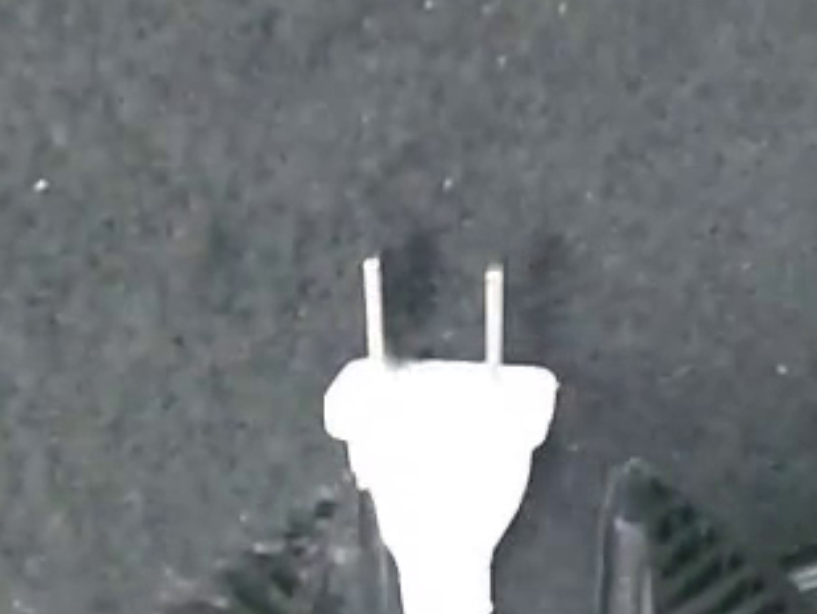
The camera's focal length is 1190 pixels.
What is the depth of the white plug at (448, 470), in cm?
12.4
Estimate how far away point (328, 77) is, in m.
0.125
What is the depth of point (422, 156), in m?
0.128
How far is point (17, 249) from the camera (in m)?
0.129
